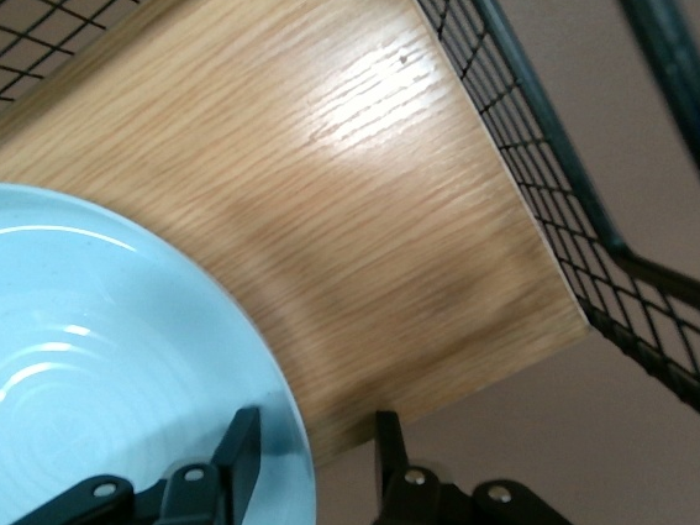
Tell me the distance between the camera and the spot at (x=214, y=509). -> 10.5 cm
Seen from the camera, which is farther off, the spot at (x=14, y=350) or the spot at (x=412, y=185)? -> the spot at (x=14, y=350)
From where this photo was taken, how far away is the spot at (x=345, y=371)? -> 15.5 cm
Estimate the camera's range to the spot at (x=296, y=478). -> 14.8 cm
How far is the spot at (x=227, y=262) from where the picture was taken? -> 15.2 cm
What's the depth of the spot at (x=33, y=460) in this frame? -> 17.0 cm
Find the real distance, not the image one, between the spot at (x=214, y=509) and the spot at (x=412, y=185). -> 9.8 cm
